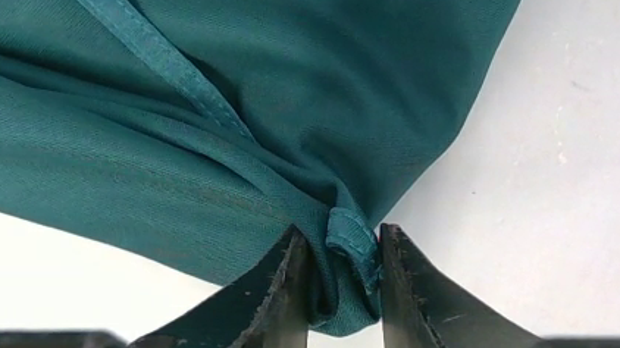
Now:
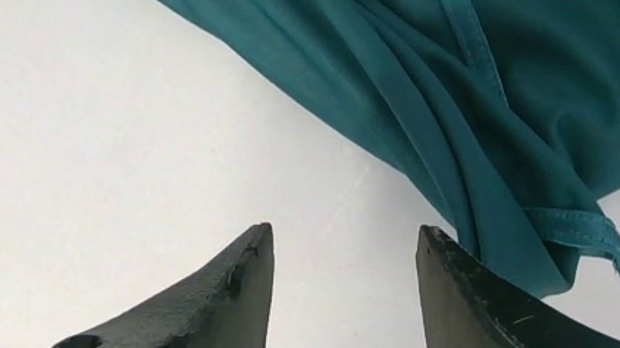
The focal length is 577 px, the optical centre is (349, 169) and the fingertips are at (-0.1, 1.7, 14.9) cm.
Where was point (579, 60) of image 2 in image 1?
[301, 61]
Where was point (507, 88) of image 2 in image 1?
[247, 122]
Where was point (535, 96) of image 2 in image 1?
[272, 118]
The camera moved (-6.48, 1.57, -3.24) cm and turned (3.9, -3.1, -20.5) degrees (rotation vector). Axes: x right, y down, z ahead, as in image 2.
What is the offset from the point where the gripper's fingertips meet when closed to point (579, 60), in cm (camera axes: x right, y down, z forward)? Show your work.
Match in image 1: (301, 61)
Lens distortion: small
With the camera's turn undone = (301, 61) rotated by (-3.9, 3.1, 20.5) degrees = (365, 96)
Parallax in x = 365 − 579 = -214 px
Pixels from centre = 365 − 349 = 16 px
Depth = (focal length × move right − pixels from centre × move ahead) / parallax = (577 × (-6.48) − 16 × (-3.24)) / (-214) = (-3738.96 − (-51.84)) / (-214) = -3687.12 / (-214) = 17.2 cm
Right of the camera = (x − centre x) × depth / focal length = (579 − 349) × 17.2 / 577 = 6.9 cm
Down from the camera = (y − centre y) × depth / focal length = (60 − 169) × 17.2 / 577 = -3.2 cm
Offset = (right, down, depth) − fingertips = (6.9, -3.2, 17.2) − (-0.1, 1.7, 14.9) = (7.0, -4.9, 2.3) cm
Would closing now pinch that exact spot? no
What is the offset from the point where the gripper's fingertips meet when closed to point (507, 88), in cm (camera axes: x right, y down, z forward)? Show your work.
Match in image 1: (247, 122)
Lens distortion: small
With the camera's turn undone = (247, 122) rotated by (-3.9, 3.1, 20.5) degrees = (294, 134)
Parallax in x = 294 − 507 = -213 px
Pixels from centre = 294 − 349 = -55 px
Depth = (focal length × move right − pixels from centre × move ahead) / parallax = (577 × (-6.48) − (-55) × (-3.24)) / (-213) = (-3738.96 − 178.2) / (-213) = -3917.16 / (-213) = 18.4 cm
Right of the camera = (x − centre x) × depth / focal length = (507 − 349) × 18.4 / 577 = 5.0 cm
Down from the camera = (y − centre y) × depth / focal length = (88 − 169) × 18.4 / 577 = -2.6 cm
Offset = (right, down, depth) − fingertips = (5.0, -2.6, 18.4) − (-0.1, 1.7, 14.9) = (5.1, -4.3, 3.5) cm
Would closing now pinch that exact spot? no
